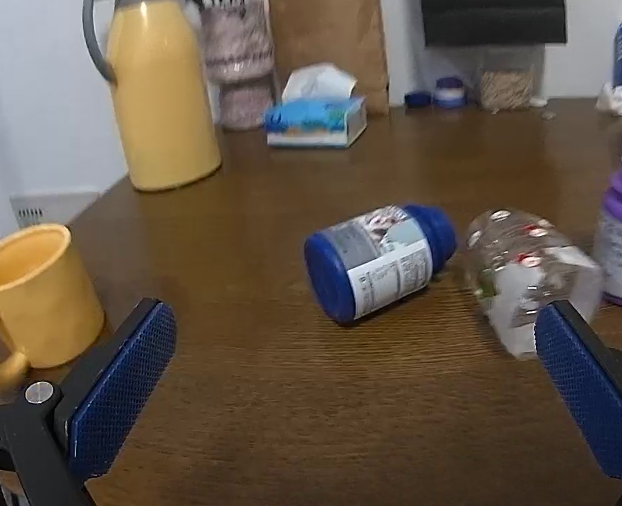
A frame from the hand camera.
1. Compute the depth of point column 178, row 142 in camera coordinates. Answer in a sentence.
From where the picture was taken, point column 178, row 142 is about 525 millimeters away.
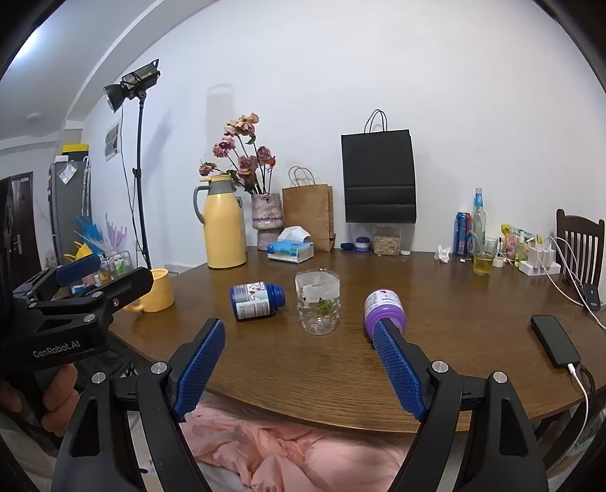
2. Compute the depth of point column 494, row 262 in camera coordinates. Answer in a sentence.
From where the picture was taken, point column 494, row 262 is about 582 millimeters away.
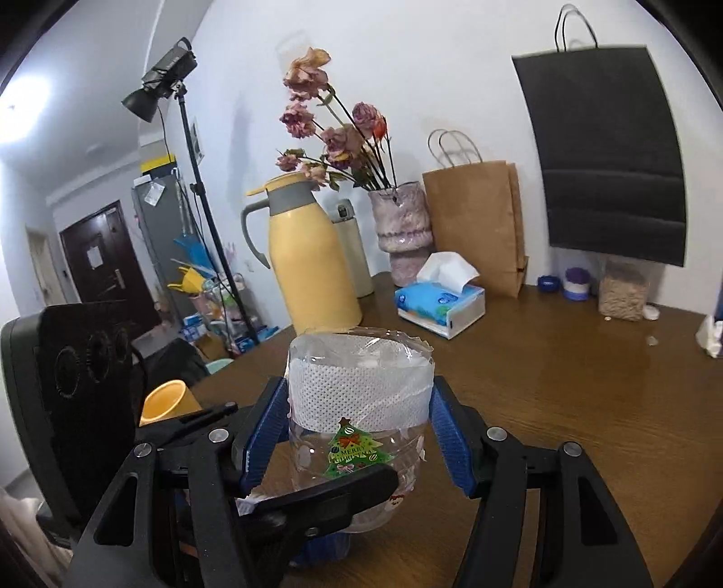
3. Compute the depth of point column 262, row 533 in camera coordinates. Answer in a sentence.
From where the picture was taken, point column 262, row 533 is about 63 millimeters away.
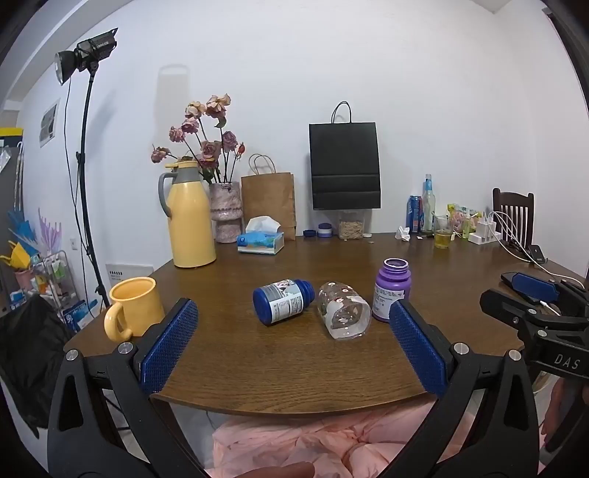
4. Compute the depth of point column 141, row 211 in camera coordinates. Answer in a sentence.
From where the picture was taken, point column 141, row 211 is about 954 millimeters away.
